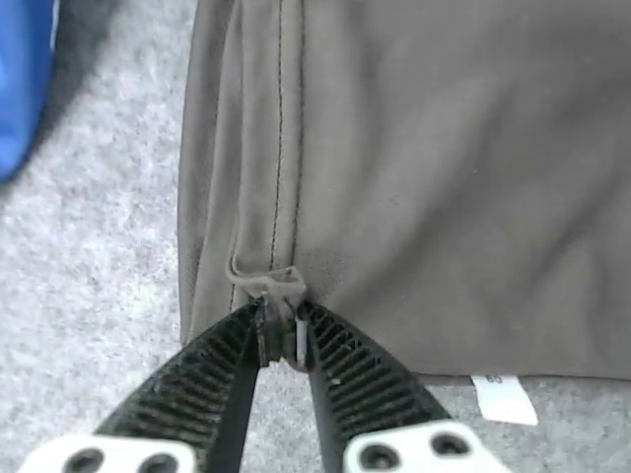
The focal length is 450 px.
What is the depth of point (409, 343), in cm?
14.6
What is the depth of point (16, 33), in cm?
12.0
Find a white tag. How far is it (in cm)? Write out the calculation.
Position in the image: (502, 396)
Endpoints: (477, 400), (529, 400)
Size in the image = 529 - 477 = 52 px
Real size: about 2.0 cm
Distance from the camera = focal length * real size / size in the image = 450 * 2.0 / 52 = 17.3 cm
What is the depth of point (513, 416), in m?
0.16
